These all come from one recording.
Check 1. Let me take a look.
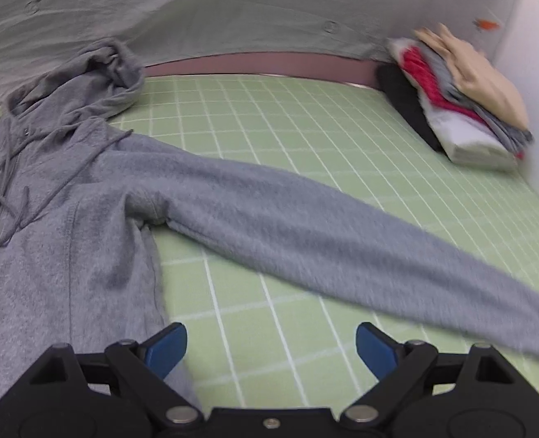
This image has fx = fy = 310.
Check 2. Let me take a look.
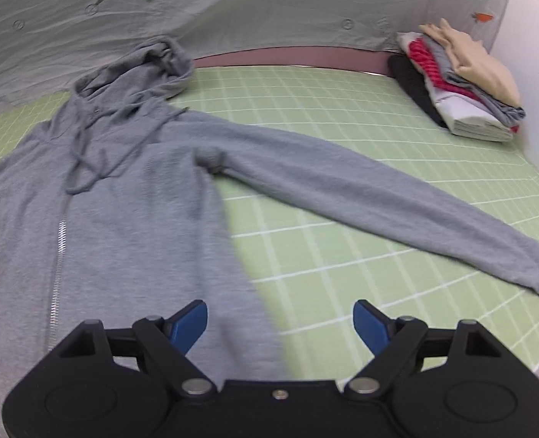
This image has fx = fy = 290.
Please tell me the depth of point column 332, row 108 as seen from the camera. 0.444 m
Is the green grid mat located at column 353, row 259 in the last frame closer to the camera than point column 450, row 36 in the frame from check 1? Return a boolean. True
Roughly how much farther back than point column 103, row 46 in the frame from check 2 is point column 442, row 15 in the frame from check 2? 0.084 m
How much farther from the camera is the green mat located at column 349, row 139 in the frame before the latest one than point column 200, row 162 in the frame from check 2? 0.147 m
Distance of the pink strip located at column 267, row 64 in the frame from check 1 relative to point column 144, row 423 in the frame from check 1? 0.609 m
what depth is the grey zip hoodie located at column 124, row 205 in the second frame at 0.245 m
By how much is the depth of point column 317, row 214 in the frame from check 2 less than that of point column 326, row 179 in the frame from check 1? 0.063 m
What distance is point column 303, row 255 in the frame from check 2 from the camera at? 0.240 m
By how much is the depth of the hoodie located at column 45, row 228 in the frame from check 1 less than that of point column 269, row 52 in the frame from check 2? 0.358 m
